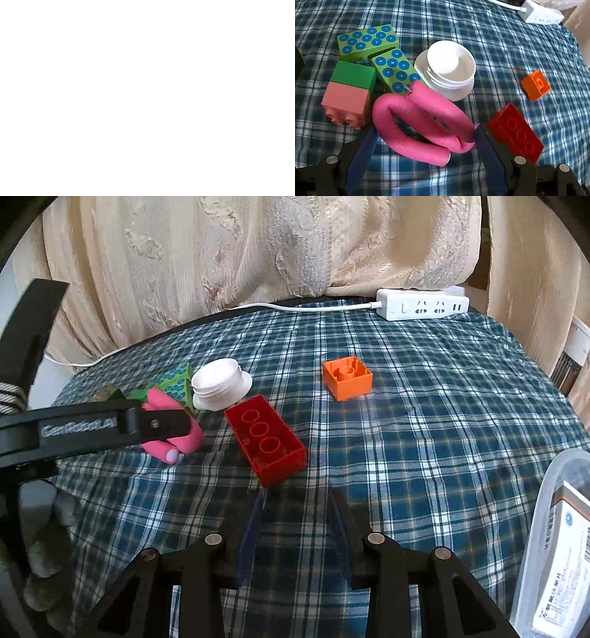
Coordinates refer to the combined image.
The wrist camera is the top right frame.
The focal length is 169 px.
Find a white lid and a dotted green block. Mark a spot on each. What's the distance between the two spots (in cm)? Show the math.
White lid: pixel (449, 71), depth ~ 15.0 cm
Dotted green block: pixel (397, 71), depth ~ 14.5 cm
Difference across the image ~ 4.6 cm
Depth difference = 15.0 - 14.5 = 0.5 cm
Total distance = sqrt(difference across the image**2 + depth difference**2) = sqrt(4.6**2 + 0.5**2) = 4.6 cm
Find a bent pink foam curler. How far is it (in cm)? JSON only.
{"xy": [422, 128], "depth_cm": 11.3}
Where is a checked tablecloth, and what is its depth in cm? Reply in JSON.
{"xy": [452, 11], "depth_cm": 23.6}
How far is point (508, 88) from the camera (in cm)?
18.5
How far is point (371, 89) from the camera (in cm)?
12.1
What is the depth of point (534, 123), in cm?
16.8
